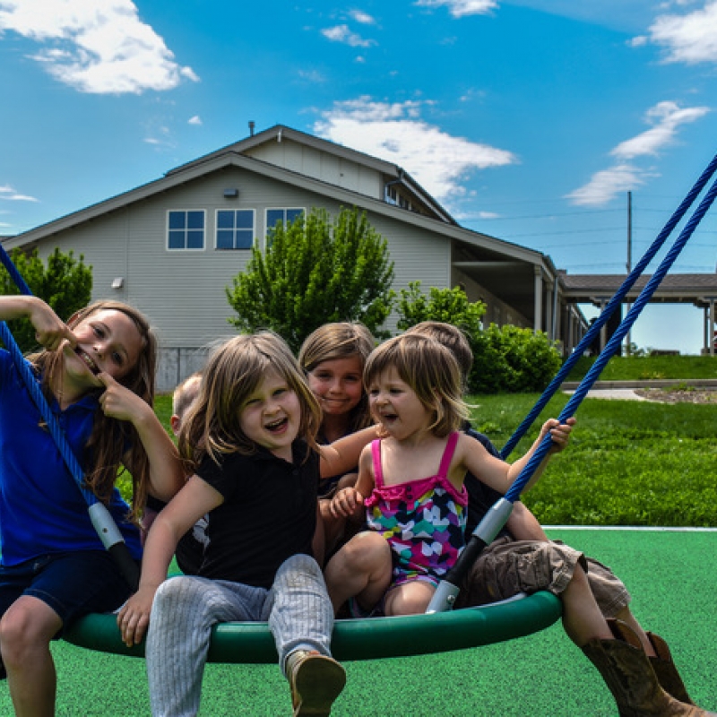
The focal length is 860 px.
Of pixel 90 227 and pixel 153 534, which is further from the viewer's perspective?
pixel 90 227

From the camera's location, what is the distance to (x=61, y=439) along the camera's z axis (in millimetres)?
2039

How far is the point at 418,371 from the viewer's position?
2.25 meters

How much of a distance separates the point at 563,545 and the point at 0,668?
1.42 metres

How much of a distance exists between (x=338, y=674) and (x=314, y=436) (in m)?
0.77

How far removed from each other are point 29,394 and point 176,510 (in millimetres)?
649

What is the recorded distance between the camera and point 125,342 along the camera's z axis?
239 cm

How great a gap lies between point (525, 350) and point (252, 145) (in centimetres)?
1070

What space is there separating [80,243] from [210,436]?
68.4 feet

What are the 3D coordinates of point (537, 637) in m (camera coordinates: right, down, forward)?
(0.73, 1.13, 3.49)

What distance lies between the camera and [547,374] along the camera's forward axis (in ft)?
55.6

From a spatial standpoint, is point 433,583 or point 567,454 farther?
point 567,454

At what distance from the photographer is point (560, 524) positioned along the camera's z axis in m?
5.90

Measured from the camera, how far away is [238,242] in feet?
67.7

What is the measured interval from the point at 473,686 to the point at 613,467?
505 centimetres

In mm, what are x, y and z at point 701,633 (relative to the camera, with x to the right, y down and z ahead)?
(1397, 1119, 3500)

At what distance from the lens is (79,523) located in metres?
2.29

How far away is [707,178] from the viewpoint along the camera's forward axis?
2146 millimetres

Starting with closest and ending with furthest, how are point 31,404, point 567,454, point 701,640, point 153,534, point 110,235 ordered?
point 153,534 → point 31,404 → point 701,640 → point 567,454 → point 110,235

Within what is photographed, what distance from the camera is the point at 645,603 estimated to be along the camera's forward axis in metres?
3.92

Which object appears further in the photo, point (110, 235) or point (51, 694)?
point (110, 235)

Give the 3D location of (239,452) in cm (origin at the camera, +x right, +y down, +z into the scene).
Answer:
(-29, 23, 209)

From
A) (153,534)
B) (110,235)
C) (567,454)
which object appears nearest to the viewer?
(153,534)
